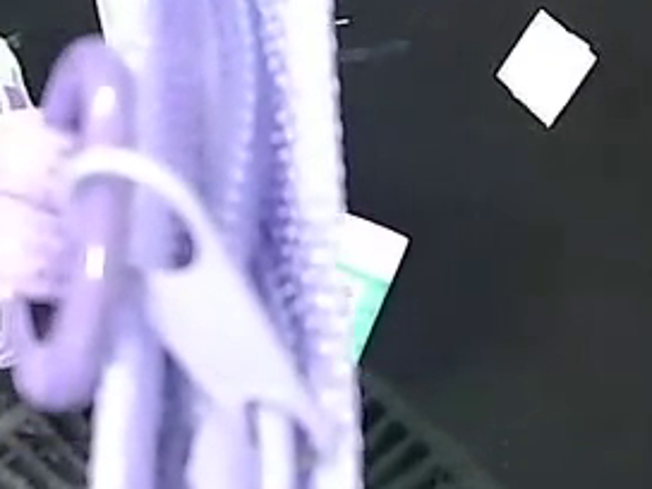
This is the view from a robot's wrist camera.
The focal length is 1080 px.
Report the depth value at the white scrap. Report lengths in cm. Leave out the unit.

30.6

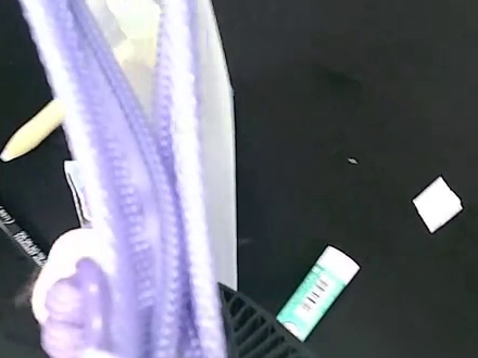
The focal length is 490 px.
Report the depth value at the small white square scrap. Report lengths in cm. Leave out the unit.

29.0

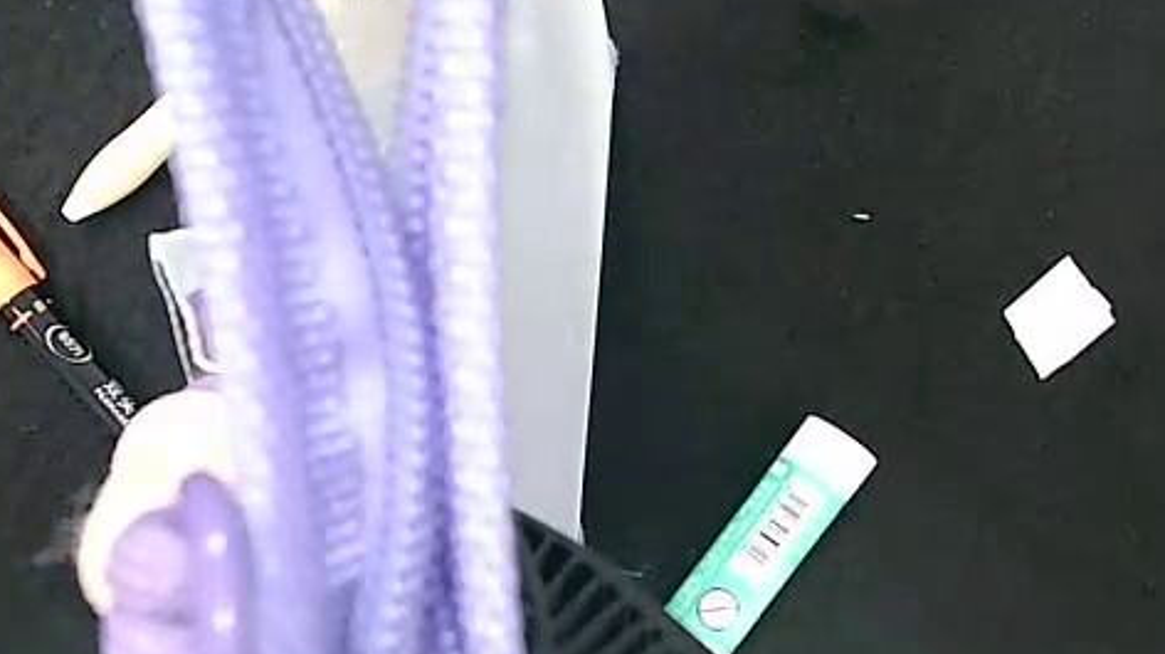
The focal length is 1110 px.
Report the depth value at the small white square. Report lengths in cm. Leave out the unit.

28.5

